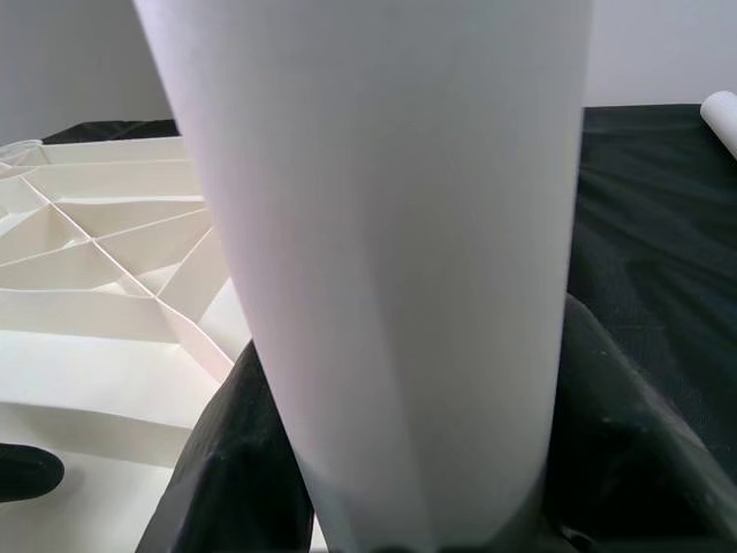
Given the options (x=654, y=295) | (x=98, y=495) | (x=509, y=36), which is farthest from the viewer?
(x=654, y=295)

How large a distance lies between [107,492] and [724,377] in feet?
1.063

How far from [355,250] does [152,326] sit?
0.277 m

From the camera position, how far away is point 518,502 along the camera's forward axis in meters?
0.059

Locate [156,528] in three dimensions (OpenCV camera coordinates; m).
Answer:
(-0.025, 0.031, 0.055)

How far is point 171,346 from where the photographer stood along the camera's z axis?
0.291m

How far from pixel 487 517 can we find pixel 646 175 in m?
0.473

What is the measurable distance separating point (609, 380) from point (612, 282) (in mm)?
294

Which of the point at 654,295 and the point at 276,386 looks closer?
the point at 276,386

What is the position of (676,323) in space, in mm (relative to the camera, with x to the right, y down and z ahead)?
(190, 32, 284)

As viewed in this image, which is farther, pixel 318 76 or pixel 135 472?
pixel 135 472

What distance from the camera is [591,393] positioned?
5.6 centimetres

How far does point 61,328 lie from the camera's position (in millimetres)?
307

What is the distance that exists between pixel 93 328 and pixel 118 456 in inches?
3.94

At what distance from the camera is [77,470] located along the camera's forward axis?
0.233 meters

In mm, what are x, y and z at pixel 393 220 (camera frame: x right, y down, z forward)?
(3, -6, 54)

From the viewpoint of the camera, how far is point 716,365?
0.839ft

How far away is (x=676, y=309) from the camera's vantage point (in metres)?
0.294

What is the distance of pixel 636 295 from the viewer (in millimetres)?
306

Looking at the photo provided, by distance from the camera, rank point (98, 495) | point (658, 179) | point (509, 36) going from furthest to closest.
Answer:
point (658, 179), point (98, 495), point (509, 36)

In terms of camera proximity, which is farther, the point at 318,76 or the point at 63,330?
the point at 63,330

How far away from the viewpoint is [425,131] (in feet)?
0.162

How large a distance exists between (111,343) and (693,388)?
34.5 cm
